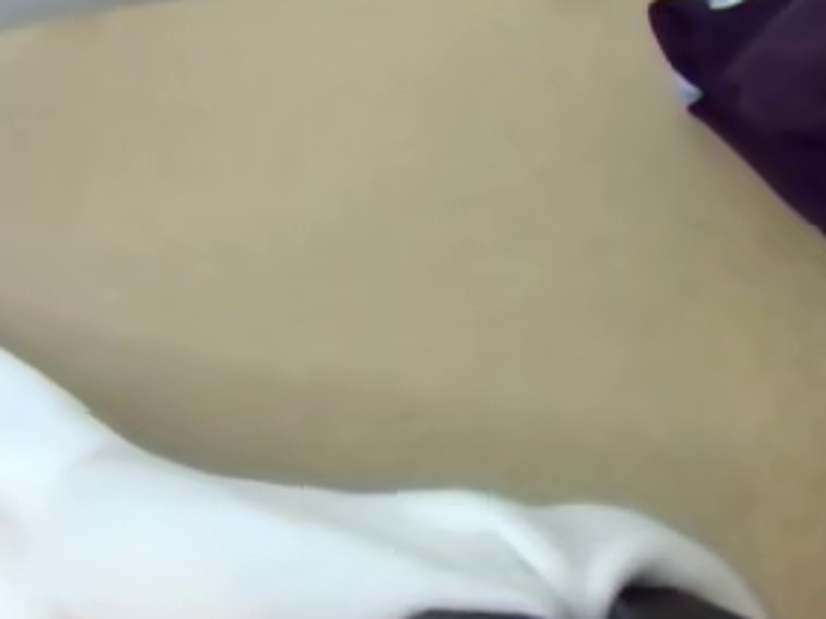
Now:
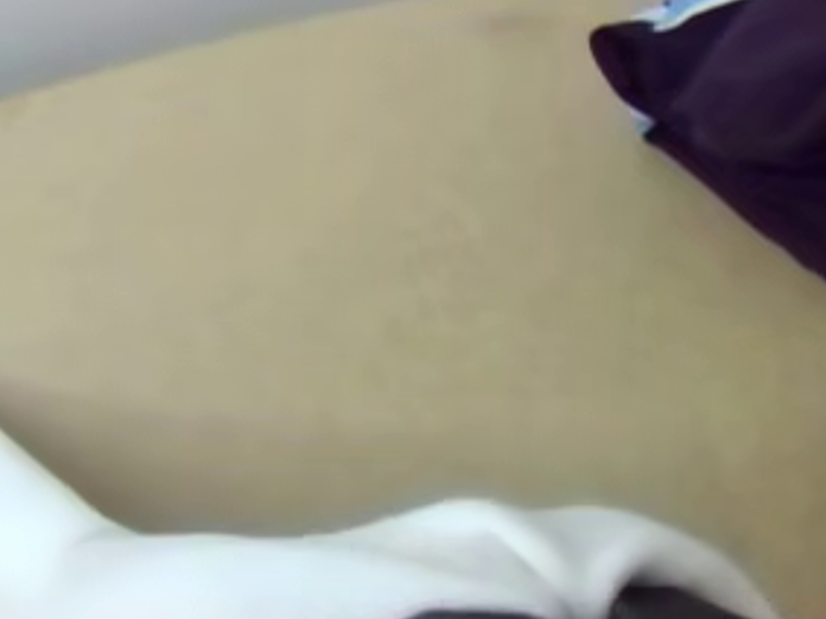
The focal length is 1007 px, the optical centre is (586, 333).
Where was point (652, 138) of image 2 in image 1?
[697, 110]
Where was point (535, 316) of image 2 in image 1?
[571, 266]
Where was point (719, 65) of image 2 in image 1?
[770, 43]
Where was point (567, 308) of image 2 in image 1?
[603, 260]
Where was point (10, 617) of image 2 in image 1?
[34, 498]
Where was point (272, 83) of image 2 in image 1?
[335, 26]
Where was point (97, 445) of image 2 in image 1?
[133, 349]
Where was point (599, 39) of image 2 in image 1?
[658, 10]
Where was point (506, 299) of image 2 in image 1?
[544, 247]
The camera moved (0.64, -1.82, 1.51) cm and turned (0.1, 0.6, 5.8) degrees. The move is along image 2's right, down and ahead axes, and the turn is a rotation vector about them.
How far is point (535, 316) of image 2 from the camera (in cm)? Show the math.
Match in image 1: (571, 266)
Lens distortion: small
With the camera's turn undone = (571, 266) rotated by (-0.1, -0.6, -5.8) degrees = (554, 270)
Disparity in y = 270 - 316 = -46 px
Pixels from centre = 270 - 333 = -63 px
Depth = (focal length * move down - pixels from centre * move ahead) / disparity = (1007 * (-1.82) - (-63) * 1.51) / (-46) = (-1832.74 - (-95.13)) / (-46) = -1737.61 / (-46) = 37.8 cm
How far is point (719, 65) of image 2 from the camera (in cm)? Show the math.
Match in image 1: (770, 43)
Lens distortion: too large to triangulate
Depth by eye ≈ 32.0 cm
